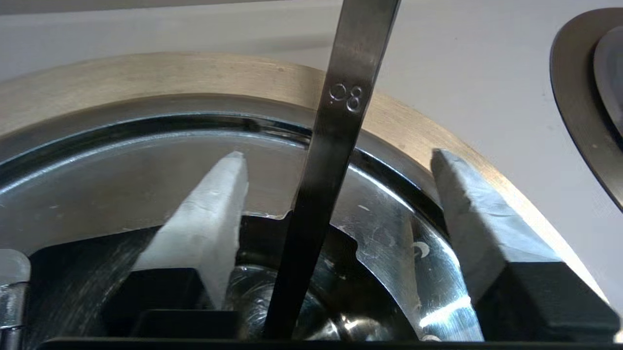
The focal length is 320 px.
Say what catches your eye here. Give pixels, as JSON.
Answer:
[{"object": "ladle handle", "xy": [341, 122]}, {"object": "rim ring", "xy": [194, 78]}, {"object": "lid", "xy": [389, 233]}]

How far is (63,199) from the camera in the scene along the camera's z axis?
117 millimetres

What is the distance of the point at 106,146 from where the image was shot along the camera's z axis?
0.126 m

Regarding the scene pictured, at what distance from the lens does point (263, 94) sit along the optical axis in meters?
0.147

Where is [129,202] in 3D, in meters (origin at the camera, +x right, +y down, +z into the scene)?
(-0.071, 0.009, 0.122)

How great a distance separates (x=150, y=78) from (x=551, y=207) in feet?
0.673

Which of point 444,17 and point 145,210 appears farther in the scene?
point 444,17

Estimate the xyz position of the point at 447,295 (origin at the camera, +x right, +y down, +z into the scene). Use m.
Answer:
(0.051, 0.044, 0.119)

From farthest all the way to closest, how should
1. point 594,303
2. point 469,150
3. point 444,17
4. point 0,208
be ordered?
point 444,17 → point 469,150 → point 0,208 → point 594,303

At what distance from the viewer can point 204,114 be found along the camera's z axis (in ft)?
0.448

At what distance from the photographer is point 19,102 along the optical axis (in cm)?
12.6

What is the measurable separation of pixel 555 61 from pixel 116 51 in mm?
283

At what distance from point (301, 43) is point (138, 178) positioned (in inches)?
4.80

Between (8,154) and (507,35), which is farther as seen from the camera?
(507,35)

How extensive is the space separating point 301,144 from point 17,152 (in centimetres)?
10.7

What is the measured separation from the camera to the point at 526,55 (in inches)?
8.78

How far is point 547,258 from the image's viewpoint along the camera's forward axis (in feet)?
0.264

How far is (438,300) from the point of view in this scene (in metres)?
0.119
